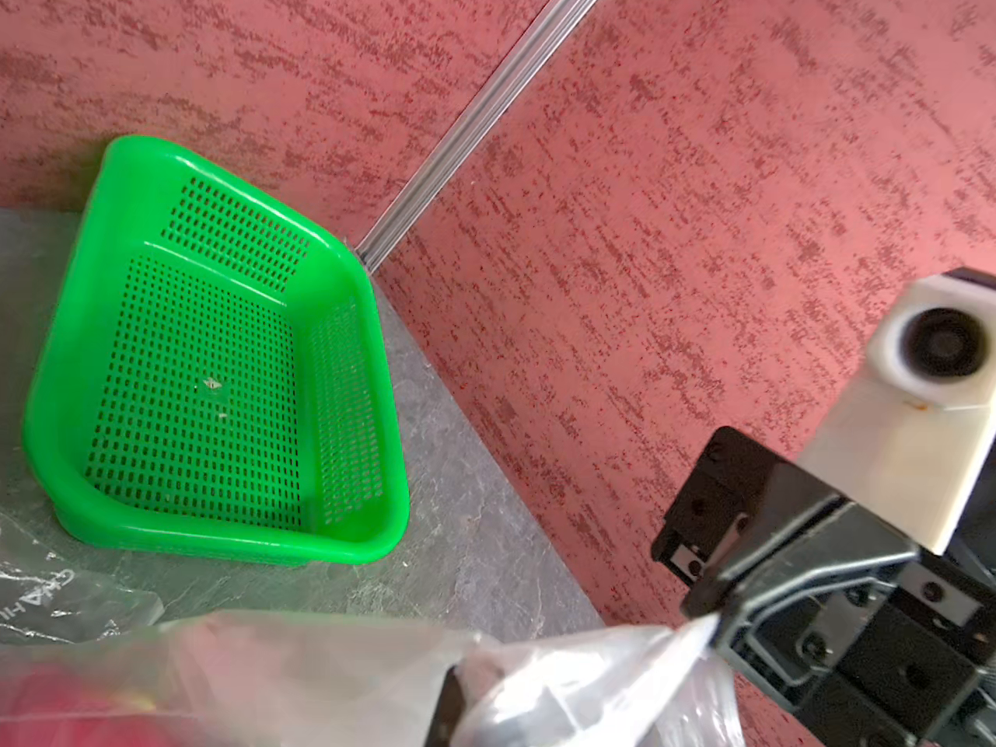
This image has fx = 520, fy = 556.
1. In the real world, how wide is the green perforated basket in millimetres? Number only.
275
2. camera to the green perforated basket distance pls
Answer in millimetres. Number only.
474
